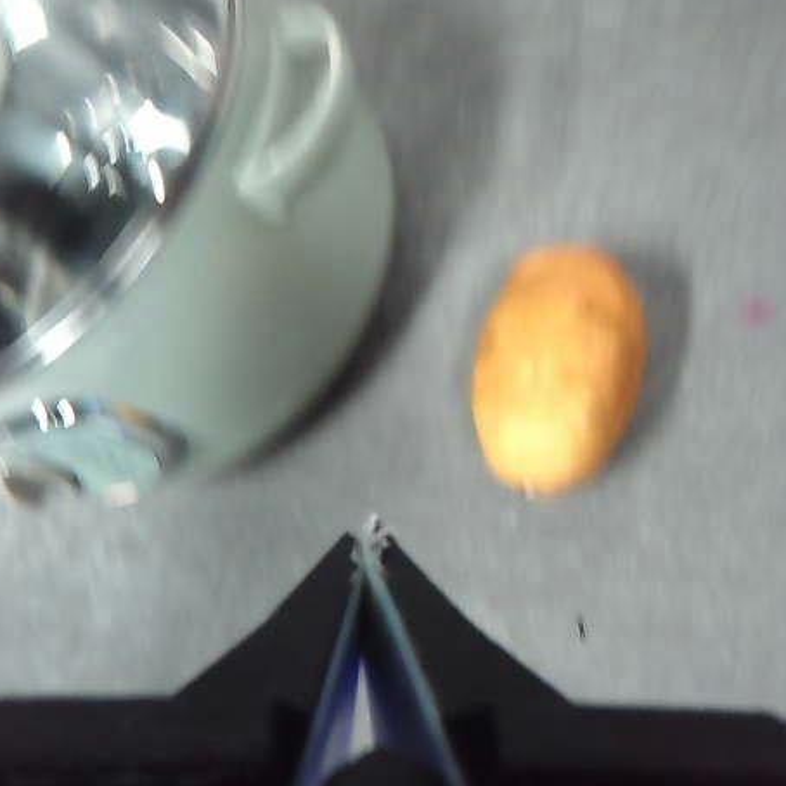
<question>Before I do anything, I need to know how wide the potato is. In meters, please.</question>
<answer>0.059m</answer>
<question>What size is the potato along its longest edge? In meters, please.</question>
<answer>0.094m</answer>
